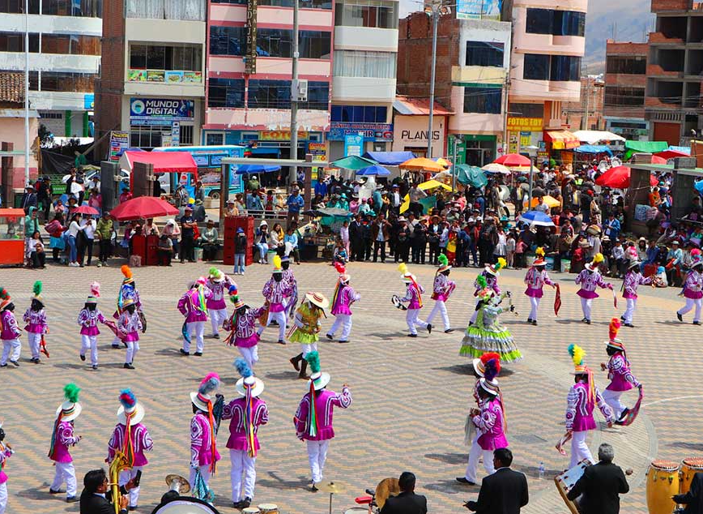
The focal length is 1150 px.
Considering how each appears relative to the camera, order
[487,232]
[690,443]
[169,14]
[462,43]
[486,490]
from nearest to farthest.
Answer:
1. [486,490]
2. [690,443]
3. [487,232]
4. [169,14]
5. [462,43]

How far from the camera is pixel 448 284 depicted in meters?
24.0

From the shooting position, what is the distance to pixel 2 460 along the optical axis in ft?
42.9

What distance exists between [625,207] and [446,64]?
71.3ft

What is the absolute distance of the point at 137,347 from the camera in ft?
69.0

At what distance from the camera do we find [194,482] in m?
13.7

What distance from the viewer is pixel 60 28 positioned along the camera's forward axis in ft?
209

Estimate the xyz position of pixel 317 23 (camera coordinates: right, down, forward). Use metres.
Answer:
(-1.56, -10.84, 52.96)

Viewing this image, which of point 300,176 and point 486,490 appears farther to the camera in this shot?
point 300,176

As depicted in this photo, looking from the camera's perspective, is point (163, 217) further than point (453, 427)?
Yes

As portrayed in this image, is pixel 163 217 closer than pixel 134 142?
Yes

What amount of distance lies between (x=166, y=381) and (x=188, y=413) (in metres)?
2.05

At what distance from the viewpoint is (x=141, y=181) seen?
1376 inches

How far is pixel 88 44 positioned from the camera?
6447 centimetres

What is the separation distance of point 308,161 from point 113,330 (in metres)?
15.8

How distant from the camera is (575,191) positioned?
4280cm

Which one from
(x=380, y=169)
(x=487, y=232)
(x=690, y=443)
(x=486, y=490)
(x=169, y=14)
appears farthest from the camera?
(x=169, y=14)

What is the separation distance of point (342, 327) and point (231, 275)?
8193 millimetres

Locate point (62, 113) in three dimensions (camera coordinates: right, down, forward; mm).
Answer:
(-16345, -8094, 64164)

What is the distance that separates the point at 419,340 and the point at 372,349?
138cm

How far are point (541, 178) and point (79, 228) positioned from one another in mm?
21915

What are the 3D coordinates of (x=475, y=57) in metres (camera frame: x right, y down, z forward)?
(6.56, -10.55, 60.73)

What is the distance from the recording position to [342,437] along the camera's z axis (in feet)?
56.3
